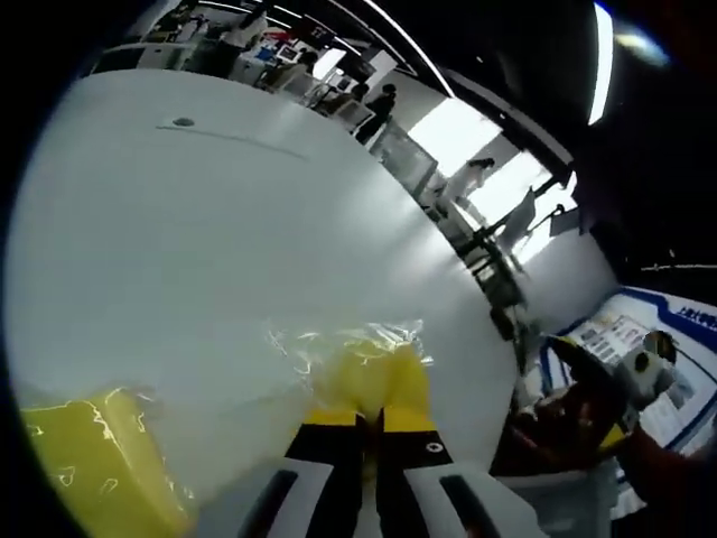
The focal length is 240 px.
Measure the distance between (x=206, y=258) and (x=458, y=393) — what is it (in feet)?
0.943

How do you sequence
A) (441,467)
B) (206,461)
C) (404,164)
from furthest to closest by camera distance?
(404,164) > (206,461) > (441,467)

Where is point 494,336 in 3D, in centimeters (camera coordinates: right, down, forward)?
(26.7, 10.3, 45.4)

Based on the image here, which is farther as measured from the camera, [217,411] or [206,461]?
[217,411]

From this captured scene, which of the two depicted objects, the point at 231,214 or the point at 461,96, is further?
the point at 461,96

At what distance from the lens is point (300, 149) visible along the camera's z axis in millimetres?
327

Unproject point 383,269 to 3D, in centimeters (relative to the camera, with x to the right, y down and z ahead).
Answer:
(1.6, -2.3, 28.7)

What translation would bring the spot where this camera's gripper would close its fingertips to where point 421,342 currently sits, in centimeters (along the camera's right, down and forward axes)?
(6.0, 0.9, 13.1)

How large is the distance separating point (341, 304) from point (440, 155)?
3493 millimetres

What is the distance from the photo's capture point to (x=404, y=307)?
27.2 centimetres

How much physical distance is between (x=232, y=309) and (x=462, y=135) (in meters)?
3.676

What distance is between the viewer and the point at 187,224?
5.27 inches

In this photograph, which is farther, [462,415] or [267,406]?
[462,415]

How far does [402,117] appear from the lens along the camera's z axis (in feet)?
10.296

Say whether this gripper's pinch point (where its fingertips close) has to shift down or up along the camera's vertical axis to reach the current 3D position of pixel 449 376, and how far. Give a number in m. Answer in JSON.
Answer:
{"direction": "down", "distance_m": 0.053}

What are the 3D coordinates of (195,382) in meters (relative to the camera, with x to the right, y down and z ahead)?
(-0.093, 0.050, 0.093)

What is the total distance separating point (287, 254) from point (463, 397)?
251 millimetres

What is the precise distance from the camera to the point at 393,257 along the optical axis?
0.324 m

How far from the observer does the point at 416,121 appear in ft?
9.962

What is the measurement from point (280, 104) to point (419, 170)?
34.68 inches

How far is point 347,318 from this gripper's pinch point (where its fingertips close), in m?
0.082

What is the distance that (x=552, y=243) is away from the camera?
217.5 cm

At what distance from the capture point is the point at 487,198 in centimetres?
263.6

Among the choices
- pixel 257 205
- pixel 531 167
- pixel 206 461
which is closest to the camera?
pixel 206 461

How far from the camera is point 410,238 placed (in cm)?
41.1

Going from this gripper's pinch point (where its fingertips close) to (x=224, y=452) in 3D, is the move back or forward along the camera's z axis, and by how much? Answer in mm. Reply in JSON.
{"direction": "back", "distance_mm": 42}

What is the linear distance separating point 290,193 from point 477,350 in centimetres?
35.5
